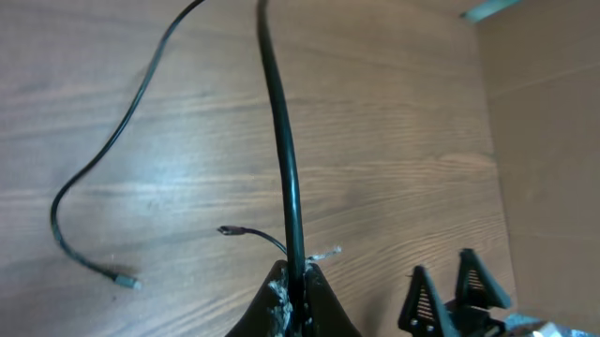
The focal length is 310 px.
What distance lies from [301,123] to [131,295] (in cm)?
34.1

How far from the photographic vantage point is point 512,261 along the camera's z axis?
821 millimetres

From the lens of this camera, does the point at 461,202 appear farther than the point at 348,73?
Yes

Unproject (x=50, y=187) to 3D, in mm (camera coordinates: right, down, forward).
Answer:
(-273, 20, 328)

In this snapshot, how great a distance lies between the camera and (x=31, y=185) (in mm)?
321

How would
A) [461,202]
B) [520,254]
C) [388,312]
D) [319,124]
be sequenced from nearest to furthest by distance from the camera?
[319,124]
[388,312]
[461,202]
[520,254]

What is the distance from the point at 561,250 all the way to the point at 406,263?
0.435 metres

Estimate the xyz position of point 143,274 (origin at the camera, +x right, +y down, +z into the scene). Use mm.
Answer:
(-190, 128, 367)

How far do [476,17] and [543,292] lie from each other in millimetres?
763

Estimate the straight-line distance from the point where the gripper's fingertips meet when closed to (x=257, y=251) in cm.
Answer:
36.7

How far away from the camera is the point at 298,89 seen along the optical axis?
51.8cm

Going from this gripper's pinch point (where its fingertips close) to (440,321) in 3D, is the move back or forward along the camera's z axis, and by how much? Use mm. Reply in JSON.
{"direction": "forward", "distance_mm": 225}

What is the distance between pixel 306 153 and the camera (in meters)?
0.511

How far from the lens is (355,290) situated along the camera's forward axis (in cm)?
53.5

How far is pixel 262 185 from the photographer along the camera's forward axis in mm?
464

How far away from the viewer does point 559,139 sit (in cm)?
72.2

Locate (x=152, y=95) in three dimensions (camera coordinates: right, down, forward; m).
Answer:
(-0.193, -0.097, 0.394)

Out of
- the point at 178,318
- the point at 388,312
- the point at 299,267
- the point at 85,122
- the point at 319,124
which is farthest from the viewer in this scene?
the point at 388,312

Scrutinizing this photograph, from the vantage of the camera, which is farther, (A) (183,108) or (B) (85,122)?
(A) (183,108)

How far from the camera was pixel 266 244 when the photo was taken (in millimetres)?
456

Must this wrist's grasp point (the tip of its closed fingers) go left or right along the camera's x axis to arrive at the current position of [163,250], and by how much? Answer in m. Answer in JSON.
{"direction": "left", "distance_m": 0.172}

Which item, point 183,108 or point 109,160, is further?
point 183,108

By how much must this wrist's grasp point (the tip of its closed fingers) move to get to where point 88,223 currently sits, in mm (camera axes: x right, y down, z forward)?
(-240, 28, 248)

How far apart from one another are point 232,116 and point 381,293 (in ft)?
1.364

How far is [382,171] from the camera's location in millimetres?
603

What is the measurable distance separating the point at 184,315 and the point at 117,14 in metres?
0.393

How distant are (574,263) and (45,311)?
3.265ft
